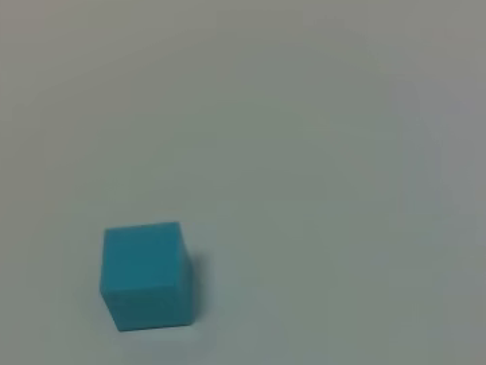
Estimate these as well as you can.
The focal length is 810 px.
Determine the physical width of the cyan-blue cube.
A: 3.4 cm
B: 5.1 cm
C: 7.6 cm
D: 11.4 cm
Answer: B
please estimate depth for the cyan-blue cube
A: 23.2 cm
B: 40.4 cm
Answer: B
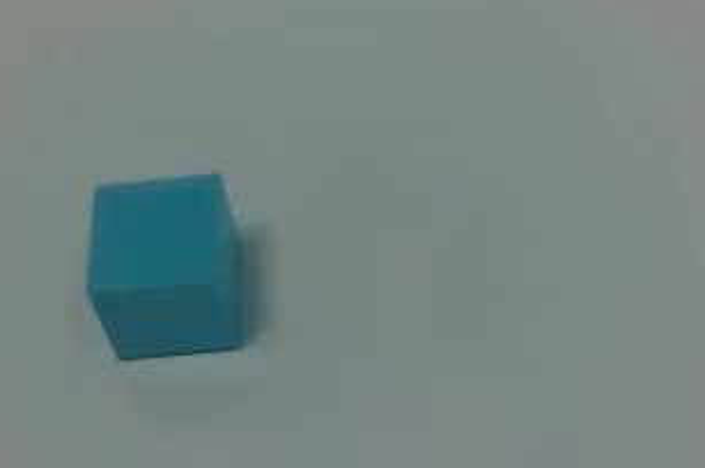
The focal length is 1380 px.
Determine the physical width of the blue cube.
A: 5.0 cm
B: 8.3 cm
Answer: A
please estimate depth for the blue cube
A: 20.5 cm
B: 28.8 cm
C: 40.5 cm
Answer: C
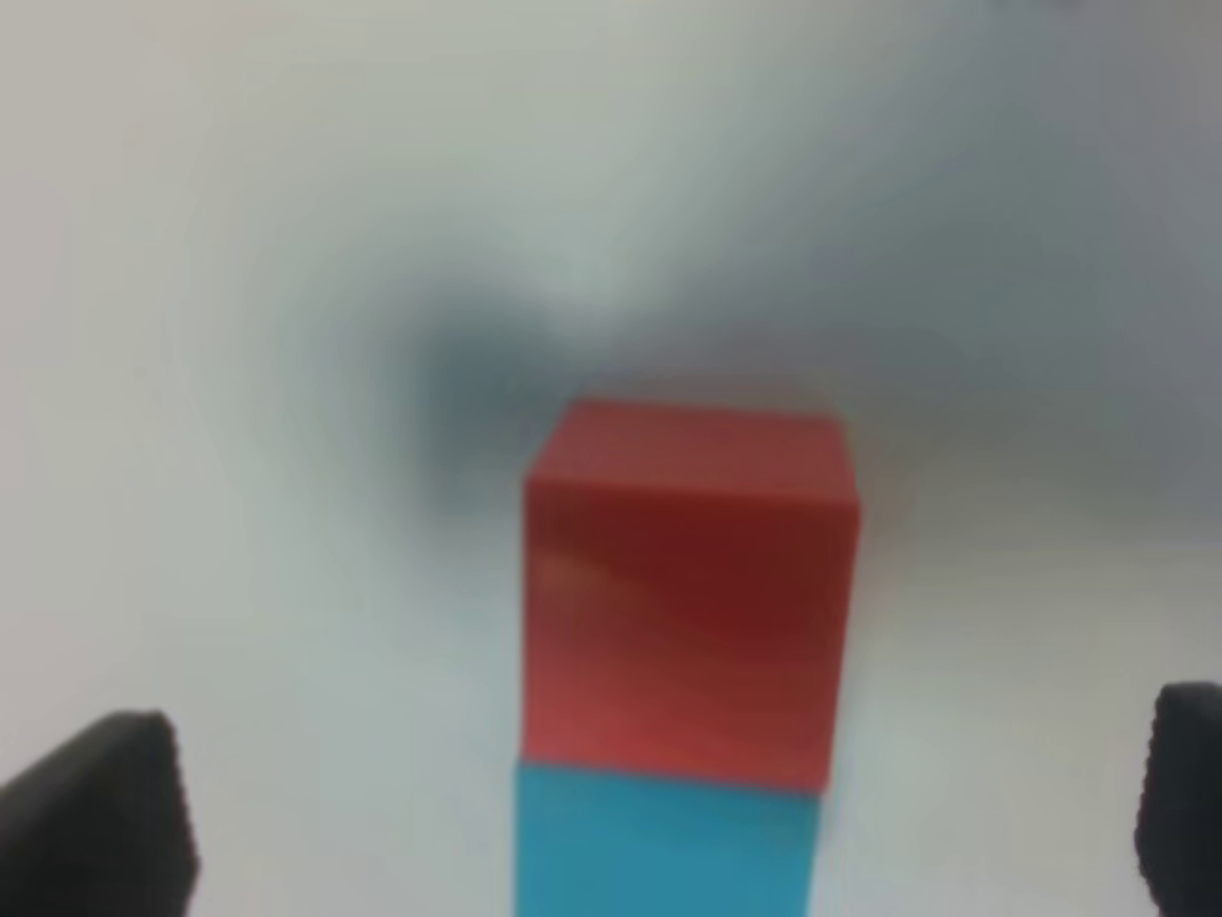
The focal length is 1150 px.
Determine the physical width of the red cube.
A: 6.3 cm
B: 14.9 cm
C: 9.7 cm
D: 4.1 cm
Answer: D
please estimate depth for the red cube
A: 14.7 cm
B: 2.9 cm
C: 8.6 cm
D: 5.0 cm
Answer: A
